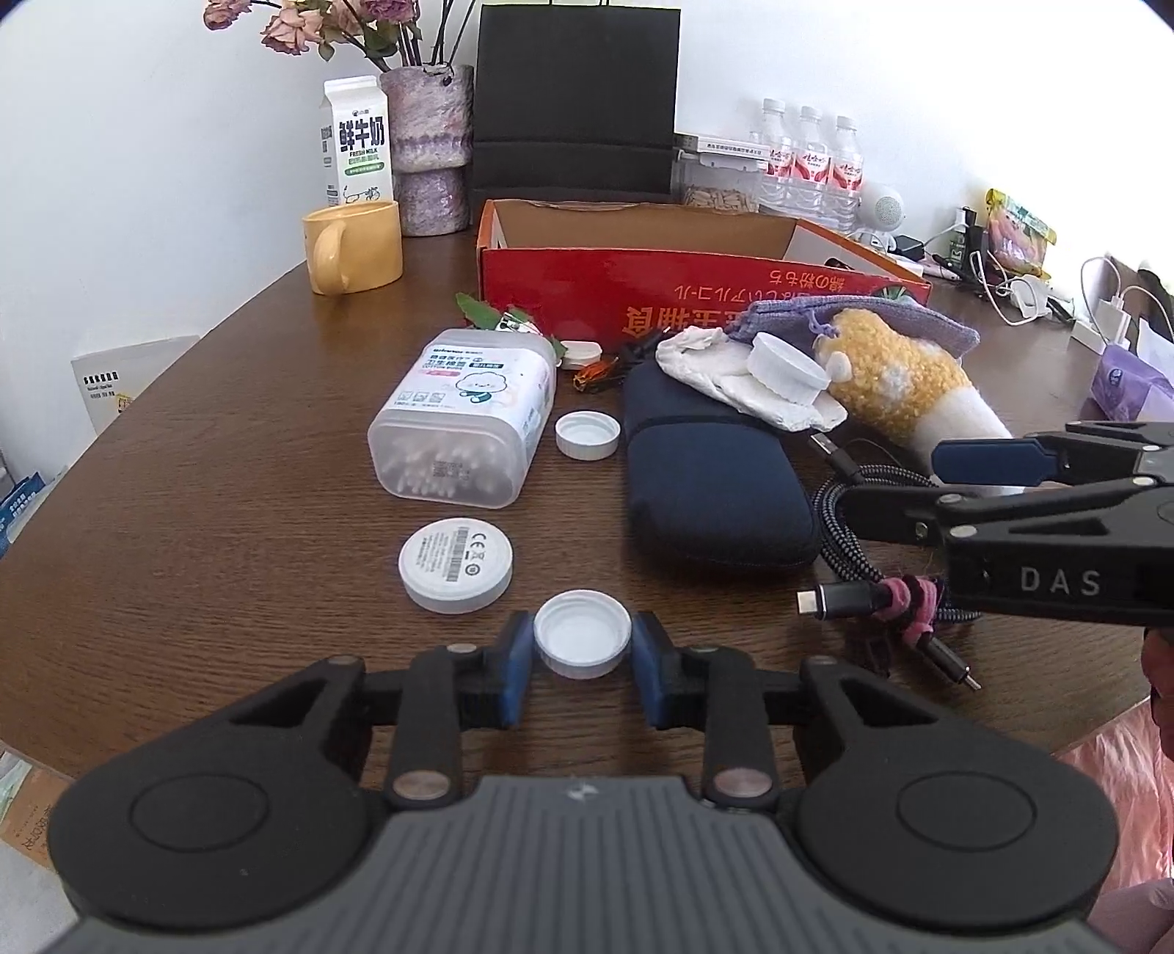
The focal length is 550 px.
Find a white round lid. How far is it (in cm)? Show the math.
Pixel: (458, 561)
Edge pixels: (398, 565), (511, 565)
Span in the image = 511 - 398 = 113 px
Real span ~ 4.0 cm
Distance = focal length * real span / span in the image = 550 * 4.0 / 113 = 19.5 cm
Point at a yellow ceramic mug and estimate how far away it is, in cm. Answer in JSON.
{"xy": [352, 243], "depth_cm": 42.3}
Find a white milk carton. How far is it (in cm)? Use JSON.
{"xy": [356, 157], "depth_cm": 52.8}
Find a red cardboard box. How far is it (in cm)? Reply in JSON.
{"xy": [605, 273], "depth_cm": 30.4}
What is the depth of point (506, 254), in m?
0.291
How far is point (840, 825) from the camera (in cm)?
4.8
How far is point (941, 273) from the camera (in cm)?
71.9
